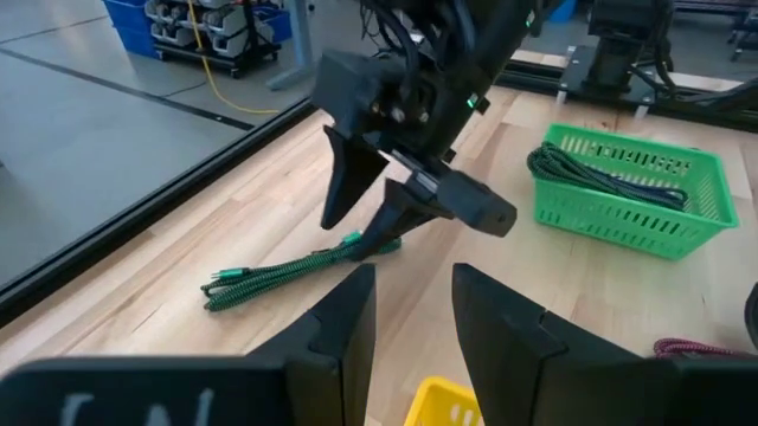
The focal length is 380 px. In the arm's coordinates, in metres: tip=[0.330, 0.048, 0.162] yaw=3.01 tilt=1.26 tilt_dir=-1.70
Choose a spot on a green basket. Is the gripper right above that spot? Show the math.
Green basket: at (656, 230)
Spot straight below the gripper: below the image
Error right in the image ≈ 0.219 m
Error up in the image ≈ 0.170 m
Image right, in the arm's axes = (cos(yaw), sin(yaw)) = (cos(3.01), sin(3.01)) = (-0.991, 0.131)
Image up, in the arm's axes = (-sin(yaw), cos(yaw)) = (-0.131, -0.991)
Move = error right · image right + error up · image up = 0.219 · (-0.991, 0.131) + 0.170 · (-0.131, -0.991) = (-0.239, -0.140) m
Target = tip + move = (0.330, 0.048) + (-0.239, -0.140) = (0.091, -0.092) m
Length of the move = √((-0.239)² + (-0.140)²) = 0.277 m
Lined up (within 0.02 m)? 0.277 ≥ 0.02, so no
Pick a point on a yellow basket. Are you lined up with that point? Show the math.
Yellow basket: at (445, 407)
Spot straight below the gripper: below the image
Error right in the image ≈ 0.025 m
Error up in the image ≈ 0.024 m
Image right, in the arm's axes = (cos(yaw), sin(yaw)) = (cos(3.01), sin(3.01)) = (-0.991, 0.131)
Image up, in the arm's axes = (-sin(yaw), cos(yaw)) = (-0.131, -0.991)
Move = error right · image right + error up · image up = 0.025 · (-0.991, 0.131) + 0.024 · (-0.131, -0.991) = (-0.028, -0.021) m
Target = tip + move = (0.330, 0.048) + (-0.028, -0.021) = (0.302, 0.027) m
Length of the move = √((-0.028)² + (-0.021)²) = 0.035 m
Lined up (within 0.02 m)? 0.035 ≥ 0.02, so no
